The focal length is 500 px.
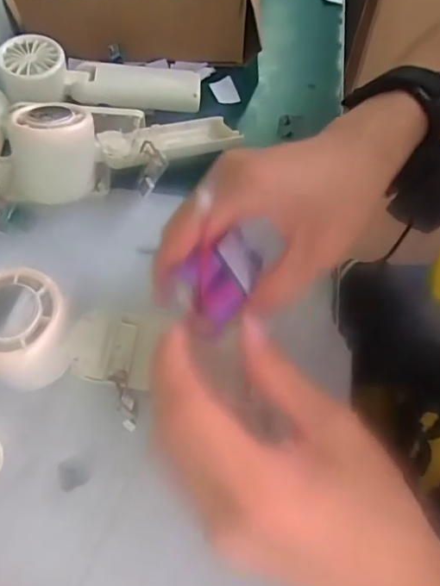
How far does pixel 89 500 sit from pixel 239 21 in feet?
1.217

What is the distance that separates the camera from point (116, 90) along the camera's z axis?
0.392 m

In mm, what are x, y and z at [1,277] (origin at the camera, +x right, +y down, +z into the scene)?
(-122, -9, 271)

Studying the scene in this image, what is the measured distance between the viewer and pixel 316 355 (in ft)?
1.037

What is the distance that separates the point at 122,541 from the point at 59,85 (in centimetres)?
32.4

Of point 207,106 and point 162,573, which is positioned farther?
point 207,106

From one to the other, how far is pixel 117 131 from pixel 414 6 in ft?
1.711

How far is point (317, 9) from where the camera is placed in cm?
49.9

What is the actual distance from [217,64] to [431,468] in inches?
13.99

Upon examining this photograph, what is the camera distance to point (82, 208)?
1.152 feet

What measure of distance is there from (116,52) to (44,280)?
0.782 feet

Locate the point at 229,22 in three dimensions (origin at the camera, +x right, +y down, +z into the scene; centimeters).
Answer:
(0.8, -22.9, 40.4)

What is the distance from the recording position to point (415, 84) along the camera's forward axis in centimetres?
28.1

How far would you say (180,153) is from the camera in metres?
0.357

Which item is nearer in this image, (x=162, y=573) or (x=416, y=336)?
(x=162, y=573)

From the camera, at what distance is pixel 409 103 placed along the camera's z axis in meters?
0.283

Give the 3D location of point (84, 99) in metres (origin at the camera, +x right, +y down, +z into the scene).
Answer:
(-0.111, -0.159, 0.388)

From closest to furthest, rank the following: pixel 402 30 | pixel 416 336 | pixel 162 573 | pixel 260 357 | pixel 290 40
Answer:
1. pixel 260 357
2. pixel 162 573
3. pixel 416 336
4. pixel 290 40
5. pixel 402 30

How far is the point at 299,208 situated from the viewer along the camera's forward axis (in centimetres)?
23.0

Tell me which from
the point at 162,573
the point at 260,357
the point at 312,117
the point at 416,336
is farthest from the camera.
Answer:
the point at 312,117

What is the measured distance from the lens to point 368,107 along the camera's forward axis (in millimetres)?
292

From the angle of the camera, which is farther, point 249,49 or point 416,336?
point 249,49

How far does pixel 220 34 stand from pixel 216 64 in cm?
3.0
